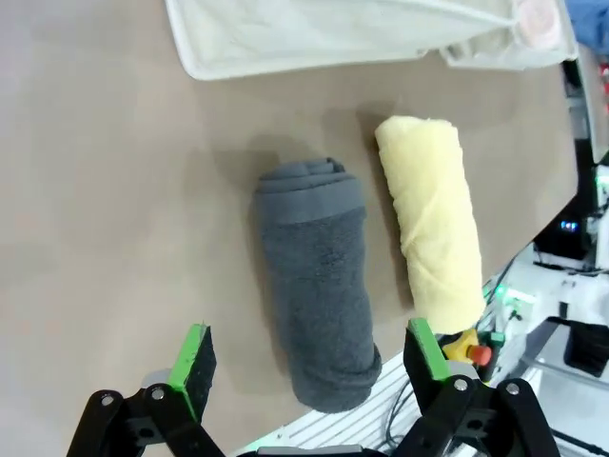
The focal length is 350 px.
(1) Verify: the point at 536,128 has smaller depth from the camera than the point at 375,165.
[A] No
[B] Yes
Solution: A
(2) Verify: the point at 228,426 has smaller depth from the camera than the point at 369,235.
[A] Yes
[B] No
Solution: A
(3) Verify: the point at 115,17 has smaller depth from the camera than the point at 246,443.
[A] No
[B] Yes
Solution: B
